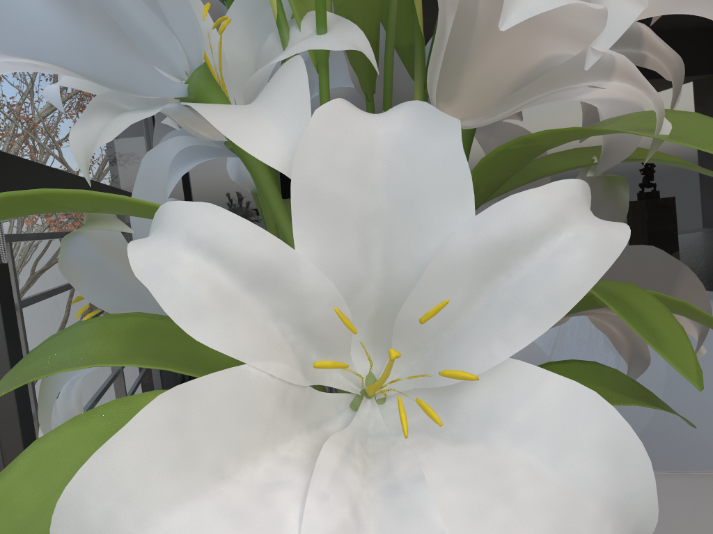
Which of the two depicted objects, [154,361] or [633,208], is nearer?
[154,361]

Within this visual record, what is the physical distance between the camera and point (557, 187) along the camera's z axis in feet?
0.74

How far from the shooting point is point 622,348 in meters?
0.47

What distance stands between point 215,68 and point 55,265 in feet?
5.77

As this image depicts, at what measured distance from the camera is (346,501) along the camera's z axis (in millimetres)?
208

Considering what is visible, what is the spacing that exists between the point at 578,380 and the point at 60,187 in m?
1.36

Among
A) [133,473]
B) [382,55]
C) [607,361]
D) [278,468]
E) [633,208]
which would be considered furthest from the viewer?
[633,208]

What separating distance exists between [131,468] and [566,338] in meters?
2.39

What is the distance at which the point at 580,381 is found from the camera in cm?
37

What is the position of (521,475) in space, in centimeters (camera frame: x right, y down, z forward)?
(6, 7, 21)

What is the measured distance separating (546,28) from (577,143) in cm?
406

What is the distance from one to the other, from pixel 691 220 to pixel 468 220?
4.55 m

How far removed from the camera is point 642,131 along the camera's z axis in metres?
0.25

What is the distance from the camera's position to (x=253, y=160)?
0.30 m

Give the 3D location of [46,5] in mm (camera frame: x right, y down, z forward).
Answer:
(-117, -97, 234)

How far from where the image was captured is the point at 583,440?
0.21 meters

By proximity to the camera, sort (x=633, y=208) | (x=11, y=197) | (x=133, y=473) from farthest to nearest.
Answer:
1. (x=633, y=208)
2. (x=11, y=197)
3. (x=133, y=473)

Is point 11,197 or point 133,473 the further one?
point 11,197

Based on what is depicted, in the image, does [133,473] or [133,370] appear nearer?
[133,473]

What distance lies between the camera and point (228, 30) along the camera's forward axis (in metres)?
0.35

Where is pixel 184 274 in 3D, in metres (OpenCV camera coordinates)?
(-0.06, 0.00, 0.21)

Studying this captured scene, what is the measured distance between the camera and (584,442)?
0.70 ft

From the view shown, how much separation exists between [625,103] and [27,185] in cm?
118
